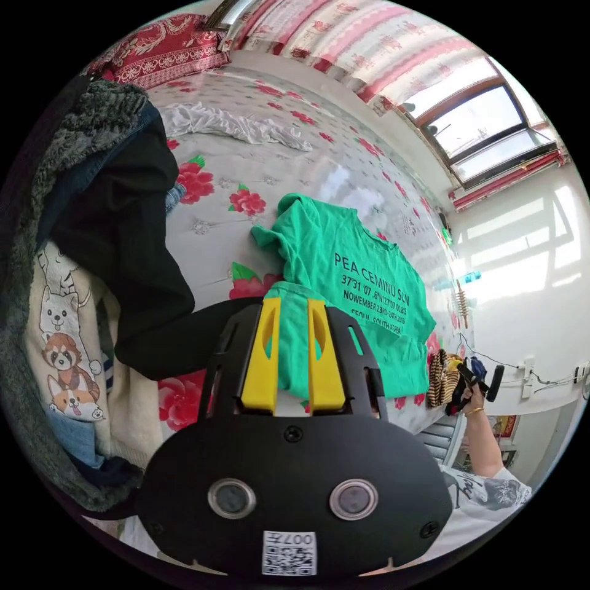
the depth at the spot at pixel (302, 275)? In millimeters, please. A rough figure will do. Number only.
314
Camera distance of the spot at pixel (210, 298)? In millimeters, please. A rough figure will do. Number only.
266
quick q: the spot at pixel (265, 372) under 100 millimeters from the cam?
yes
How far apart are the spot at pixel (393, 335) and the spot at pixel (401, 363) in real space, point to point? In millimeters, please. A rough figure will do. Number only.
114
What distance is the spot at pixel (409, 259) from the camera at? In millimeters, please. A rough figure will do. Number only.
657
